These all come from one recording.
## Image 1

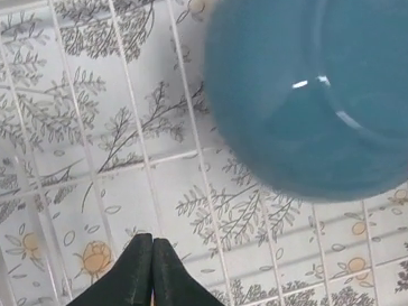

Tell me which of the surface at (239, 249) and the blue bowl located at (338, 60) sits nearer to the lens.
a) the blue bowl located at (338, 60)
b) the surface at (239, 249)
a
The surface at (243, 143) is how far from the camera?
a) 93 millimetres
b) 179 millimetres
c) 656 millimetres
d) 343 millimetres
b
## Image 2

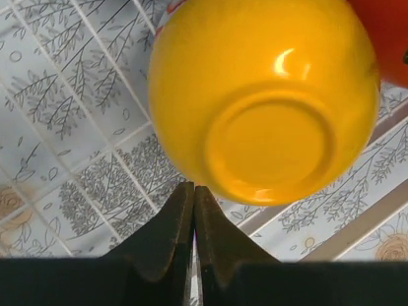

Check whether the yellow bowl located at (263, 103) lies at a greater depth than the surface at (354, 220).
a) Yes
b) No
b
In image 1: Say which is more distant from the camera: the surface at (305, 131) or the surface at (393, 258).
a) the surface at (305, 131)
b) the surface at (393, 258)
b
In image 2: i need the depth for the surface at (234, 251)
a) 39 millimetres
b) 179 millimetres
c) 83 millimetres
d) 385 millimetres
c
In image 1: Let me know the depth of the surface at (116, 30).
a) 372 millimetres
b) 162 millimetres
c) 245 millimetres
c
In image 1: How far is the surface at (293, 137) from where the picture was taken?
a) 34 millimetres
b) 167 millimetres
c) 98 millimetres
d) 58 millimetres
b
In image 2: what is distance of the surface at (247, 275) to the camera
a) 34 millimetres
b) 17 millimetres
a
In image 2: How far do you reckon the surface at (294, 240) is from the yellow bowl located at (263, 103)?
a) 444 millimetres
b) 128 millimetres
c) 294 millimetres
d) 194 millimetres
d
